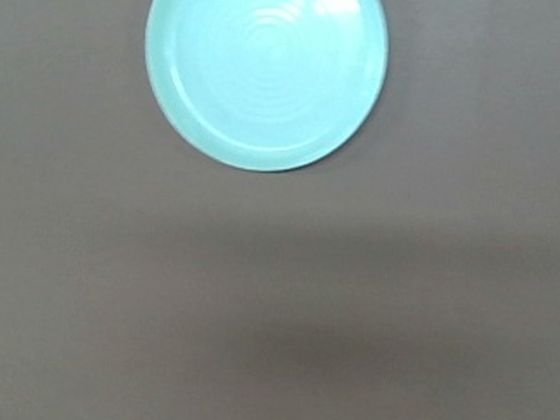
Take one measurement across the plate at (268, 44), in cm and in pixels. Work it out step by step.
Actual size ≈ 18.9 cm
Opposite edges: (146, 45), (386, 45)
Size in pixels = 386 - 146 = 240 px
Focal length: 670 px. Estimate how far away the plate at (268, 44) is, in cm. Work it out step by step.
Depth = focal length * actual size / size in pixels = 670 * 18.9 / 240 = 52.8 cm
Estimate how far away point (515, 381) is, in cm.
54.7
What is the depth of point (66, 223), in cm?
57.2
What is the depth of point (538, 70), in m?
0.498
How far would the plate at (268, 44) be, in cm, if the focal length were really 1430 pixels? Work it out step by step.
Depth = focal length * actual size / size in pixels = 1430 * 18.9 / 240 = 112.6 cm
